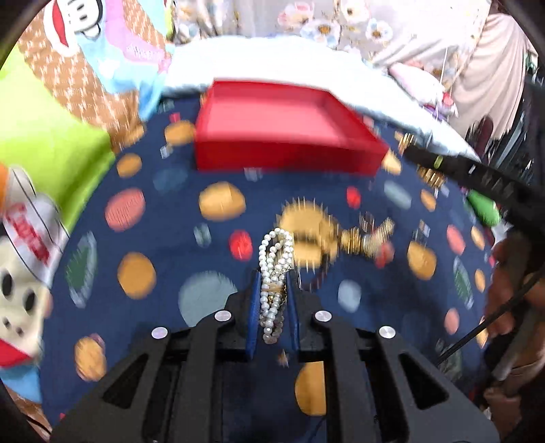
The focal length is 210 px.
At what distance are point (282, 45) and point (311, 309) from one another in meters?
1.149

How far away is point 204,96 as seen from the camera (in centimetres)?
36.1

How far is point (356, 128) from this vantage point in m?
0.298

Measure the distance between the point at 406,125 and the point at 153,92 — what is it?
0.625 meters

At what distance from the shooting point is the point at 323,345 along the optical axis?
0.207ft

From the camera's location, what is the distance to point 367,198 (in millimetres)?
238

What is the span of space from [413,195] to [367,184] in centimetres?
9.4

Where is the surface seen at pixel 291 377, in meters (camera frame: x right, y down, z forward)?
(0.014, 0.113, 0.121)

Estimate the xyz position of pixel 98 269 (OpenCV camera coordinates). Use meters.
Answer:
(-0.158, 0.043, 0.138)

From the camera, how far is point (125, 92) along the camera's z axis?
260 millimetres

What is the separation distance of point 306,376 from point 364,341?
0.093 m

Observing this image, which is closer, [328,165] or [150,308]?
[150,308]

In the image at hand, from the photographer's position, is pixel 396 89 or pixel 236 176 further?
pixel 396 89

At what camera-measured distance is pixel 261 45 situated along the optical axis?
0.728 m

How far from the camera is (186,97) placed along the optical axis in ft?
1.178

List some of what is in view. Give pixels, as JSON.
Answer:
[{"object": "pearl necklace", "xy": [274, 269]}]

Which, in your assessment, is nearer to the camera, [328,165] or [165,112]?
[328,165]

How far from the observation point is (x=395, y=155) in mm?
339
